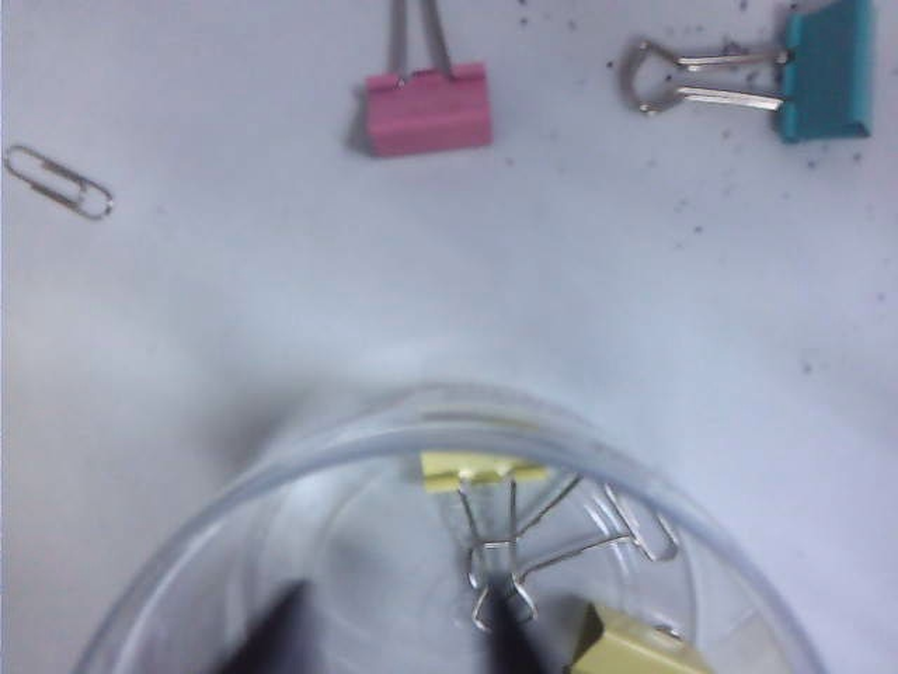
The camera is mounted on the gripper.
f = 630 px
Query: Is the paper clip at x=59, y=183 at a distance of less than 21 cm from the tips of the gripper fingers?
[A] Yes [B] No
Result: A
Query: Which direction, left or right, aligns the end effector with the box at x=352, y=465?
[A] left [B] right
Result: A
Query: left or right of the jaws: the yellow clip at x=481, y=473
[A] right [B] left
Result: A
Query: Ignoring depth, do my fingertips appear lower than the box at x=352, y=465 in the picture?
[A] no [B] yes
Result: B
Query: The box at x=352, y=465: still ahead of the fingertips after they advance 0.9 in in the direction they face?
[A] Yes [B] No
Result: A
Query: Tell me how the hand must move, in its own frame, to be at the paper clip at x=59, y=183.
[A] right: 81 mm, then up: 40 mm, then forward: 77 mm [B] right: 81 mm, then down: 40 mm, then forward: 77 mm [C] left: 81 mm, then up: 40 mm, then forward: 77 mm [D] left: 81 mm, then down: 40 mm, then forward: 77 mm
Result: C
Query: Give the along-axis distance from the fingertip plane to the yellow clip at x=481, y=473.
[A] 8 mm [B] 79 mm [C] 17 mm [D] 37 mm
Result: D
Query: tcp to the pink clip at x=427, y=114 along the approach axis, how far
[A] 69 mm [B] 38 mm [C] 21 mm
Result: A
